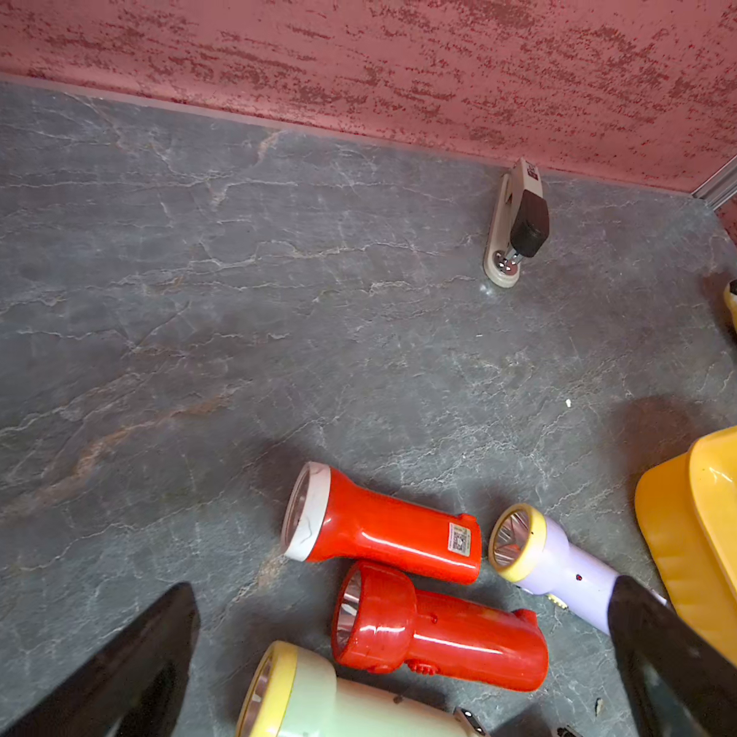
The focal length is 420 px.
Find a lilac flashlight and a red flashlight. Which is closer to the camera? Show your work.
Lilac flashlight: pixel (537, 559), depth ~ 24.8 cm
Red flashlight: pixel (397, 625), depth ~ 20.6 cm
Comparison: 20.6 < 24.8
Closer: red flashlight
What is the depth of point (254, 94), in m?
0.386
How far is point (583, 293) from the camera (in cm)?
44.6
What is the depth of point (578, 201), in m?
0.523
